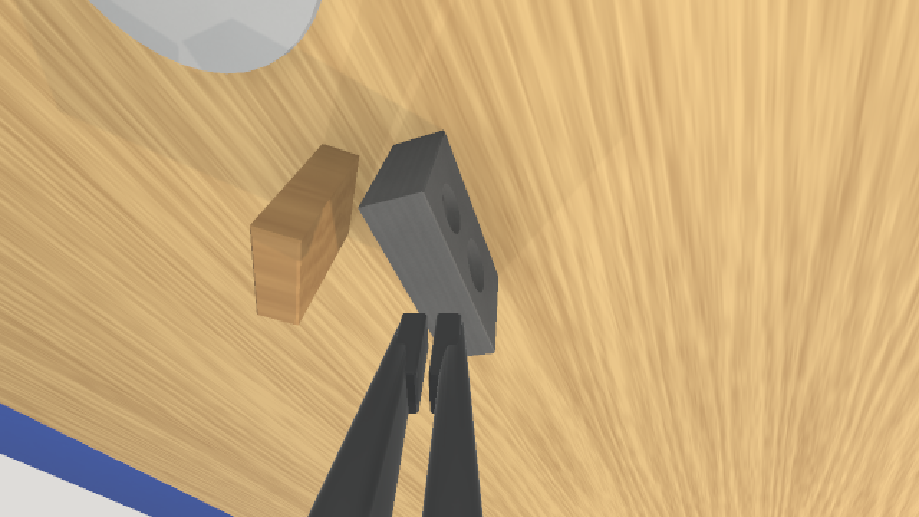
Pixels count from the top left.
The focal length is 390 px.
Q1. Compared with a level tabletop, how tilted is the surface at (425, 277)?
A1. 0°

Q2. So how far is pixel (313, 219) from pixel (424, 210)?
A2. 34 millimetres

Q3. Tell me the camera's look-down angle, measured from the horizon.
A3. 49°

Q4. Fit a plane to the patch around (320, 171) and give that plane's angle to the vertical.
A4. 0°

